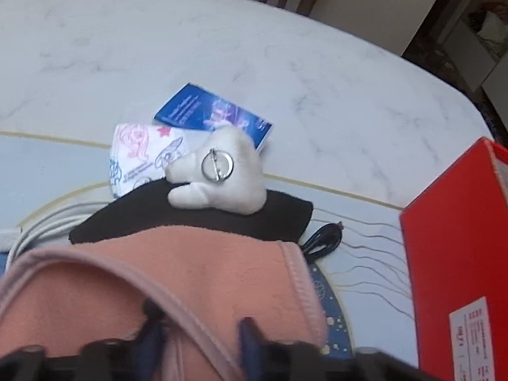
From the camera's view, which side of the printed tissue pack should I push, left or right, to slide it away from the white plush toy?
Options: right | left
right
Which of the white plush toy or the blue booklet leaves more empty space between itself and the bottom of the image?
Options: the blue booklet | the white plush toy
the blue booklet
If the wrist camera rolled 180 degrees about its lens axis, on which side of the white plush toy would the printed tissue pack appear, left or right?
Options: left | right
right
Would shoving the red box at [457, 259] rightward bring it closer to the middle of the picture?
Options: yes | no
no
